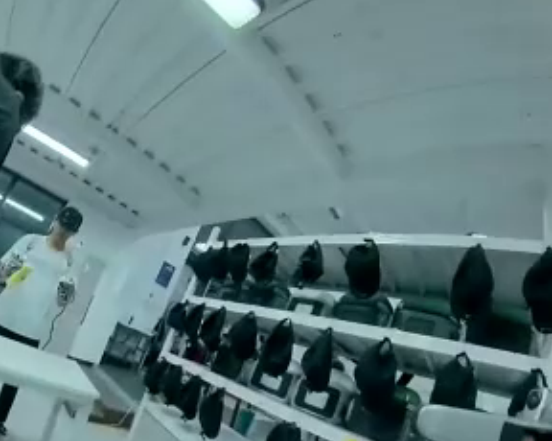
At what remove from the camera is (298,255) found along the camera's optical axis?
165.6cm

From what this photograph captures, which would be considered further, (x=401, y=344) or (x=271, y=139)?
(x=271, y=139)

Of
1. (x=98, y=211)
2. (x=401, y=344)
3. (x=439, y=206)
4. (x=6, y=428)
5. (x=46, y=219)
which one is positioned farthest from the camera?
(x=98, y=211)

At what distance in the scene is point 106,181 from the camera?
13.080ft

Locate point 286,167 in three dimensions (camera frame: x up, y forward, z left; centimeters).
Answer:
(48.9, 282.8, -10.0)

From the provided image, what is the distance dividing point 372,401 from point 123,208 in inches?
192.79

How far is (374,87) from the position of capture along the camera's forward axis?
6.173 feet

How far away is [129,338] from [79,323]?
0.983 m

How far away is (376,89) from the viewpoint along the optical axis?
74.45 inches

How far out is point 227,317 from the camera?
1.601 m

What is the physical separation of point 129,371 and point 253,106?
14.612 feet

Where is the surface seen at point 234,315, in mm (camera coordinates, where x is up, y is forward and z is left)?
(-526, 1559, 225)

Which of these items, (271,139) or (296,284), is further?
(271,139)

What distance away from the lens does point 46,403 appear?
6.122ft

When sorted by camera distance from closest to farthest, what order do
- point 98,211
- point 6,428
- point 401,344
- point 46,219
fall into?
point 401,344 < point 6,428 < point 46,219 < point 98,211

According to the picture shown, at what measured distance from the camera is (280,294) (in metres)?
1.697

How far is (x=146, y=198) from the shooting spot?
4192 millimetres

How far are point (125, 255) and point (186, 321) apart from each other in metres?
3.480

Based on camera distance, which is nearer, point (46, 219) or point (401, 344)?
point (401, 344)

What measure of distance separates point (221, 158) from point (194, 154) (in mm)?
301

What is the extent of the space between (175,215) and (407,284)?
3410 millimetres

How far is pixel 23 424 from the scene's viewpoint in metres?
1.305

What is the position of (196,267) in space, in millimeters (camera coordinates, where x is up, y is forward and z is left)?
(-300, 1892, 531)
